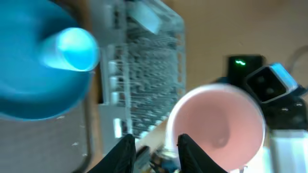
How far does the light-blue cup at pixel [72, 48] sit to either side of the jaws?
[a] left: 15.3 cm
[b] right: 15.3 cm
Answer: [a]
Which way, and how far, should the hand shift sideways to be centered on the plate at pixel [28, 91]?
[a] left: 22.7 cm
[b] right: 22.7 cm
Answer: [a]
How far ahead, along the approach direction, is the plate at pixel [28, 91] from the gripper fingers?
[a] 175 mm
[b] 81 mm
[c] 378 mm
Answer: [a]
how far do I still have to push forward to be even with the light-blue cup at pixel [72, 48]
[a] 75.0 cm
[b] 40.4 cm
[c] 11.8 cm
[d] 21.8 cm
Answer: [d]
